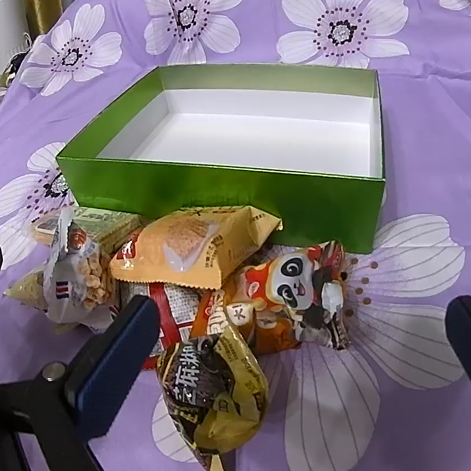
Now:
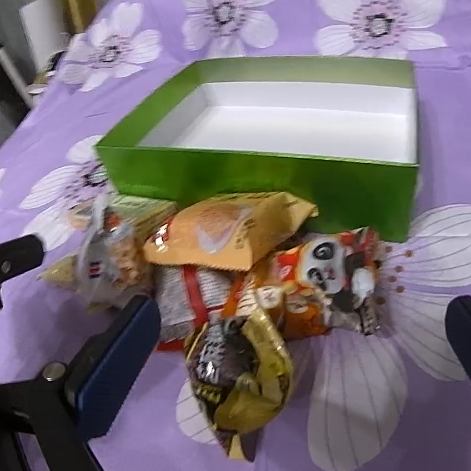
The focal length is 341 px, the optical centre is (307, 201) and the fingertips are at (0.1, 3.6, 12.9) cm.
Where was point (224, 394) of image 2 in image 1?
[202, 414]
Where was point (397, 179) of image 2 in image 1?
[363, 193]
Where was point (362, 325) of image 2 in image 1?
[334, 340]
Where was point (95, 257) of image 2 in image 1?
[62, 276]
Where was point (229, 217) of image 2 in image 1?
[196, 234]
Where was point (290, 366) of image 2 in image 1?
[265, 383]
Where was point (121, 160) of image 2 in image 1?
[84, 171]
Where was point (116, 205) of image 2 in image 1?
[79, 218]
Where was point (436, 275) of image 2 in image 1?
[402, 286]
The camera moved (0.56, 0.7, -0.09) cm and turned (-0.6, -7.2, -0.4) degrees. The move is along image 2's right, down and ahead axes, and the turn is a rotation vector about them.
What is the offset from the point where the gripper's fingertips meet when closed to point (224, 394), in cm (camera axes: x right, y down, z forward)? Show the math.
In image 1: (202, 414)
Lens distortion: too large to triangulate
Estimated depth ≈ 13.1 cm
Right of the camera ≈ -3.7 cm
Down from the camera ≈ 8.6 cm
From the fingertips = (right, down, depth) − fingertips = (-3.7, 8.6, 13.1) − (0.1, 3.6, 12.9) = (-3.8, 5.0, 0.2) cm
Would closing now pinch that exact spot? no
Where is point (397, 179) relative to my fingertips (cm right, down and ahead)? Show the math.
In image 1: (363, 193)
Lens distortion: too large to triangulate
Estimated depth ≈ 20.6 cm
Right of the camera ≈ 5.6 cm
Down from the camera ≈ -1.4 cm
From the fingertips = (right, down, depth) − fingertips = (5.6, -1.4, 20.6) − (0.1, 3.6, 12.9) = (5.5, -5.0, 7.7) cm
Would closing now pinch that exact spot? no
